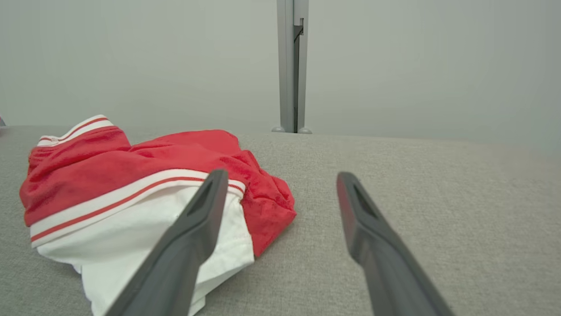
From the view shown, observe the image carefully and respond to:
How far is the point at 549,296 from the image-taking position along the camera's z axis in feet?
0.585

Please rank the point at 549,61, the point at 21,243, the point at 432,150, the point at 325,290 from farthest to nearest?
the point at 549,61 > the point at 432,150 > the point at 21,243 > the point at 325,290

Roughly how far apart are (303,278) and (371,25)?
1.847 ft

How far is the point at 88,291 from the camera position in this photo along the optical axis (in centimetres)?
15.8

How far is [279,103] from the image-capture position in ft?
2.304

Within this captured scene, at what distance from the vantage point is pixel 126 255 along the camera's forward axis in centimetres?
18.1

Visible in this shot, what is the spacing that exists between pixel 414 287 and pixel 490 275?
0.191 meters

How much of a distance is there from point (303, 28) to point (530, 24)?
46.1 centimetres

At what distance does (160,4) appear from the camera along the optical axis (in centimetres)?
63.4

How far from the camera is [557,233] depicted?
22.9 cm

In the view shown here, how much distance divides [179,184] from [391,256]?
148 millimetres

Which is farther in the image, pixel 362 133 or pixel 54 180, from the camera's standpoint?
pixel 362 133

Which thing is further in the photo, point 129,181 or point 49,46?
point 49,46

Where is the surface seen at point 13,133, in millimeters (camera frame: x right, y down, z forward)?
(-461, -43, 468)

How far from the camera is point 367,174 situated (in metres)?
0.310

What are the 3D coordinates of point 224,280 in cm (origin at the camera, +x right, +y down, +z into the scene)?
(-3.7, 8.0, 18.0)

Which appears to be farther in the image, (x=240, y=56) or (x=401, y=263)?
(x=240, y=56)

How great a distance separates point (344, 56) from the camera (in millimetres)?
624

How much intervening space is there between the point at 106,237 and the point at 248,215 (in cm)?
9.6

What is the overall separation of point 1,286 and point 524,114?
35.36 inches

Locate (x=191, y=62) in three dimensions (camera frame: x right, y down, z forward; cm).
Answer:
(-22.0, -23.5, 68.8)

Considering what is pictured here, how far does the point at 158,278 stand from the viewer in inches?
2.49

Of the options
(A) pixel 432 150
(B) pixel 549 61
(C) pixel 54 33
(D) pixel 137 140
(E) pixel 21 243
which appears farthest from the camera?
(C) pixel 54 33
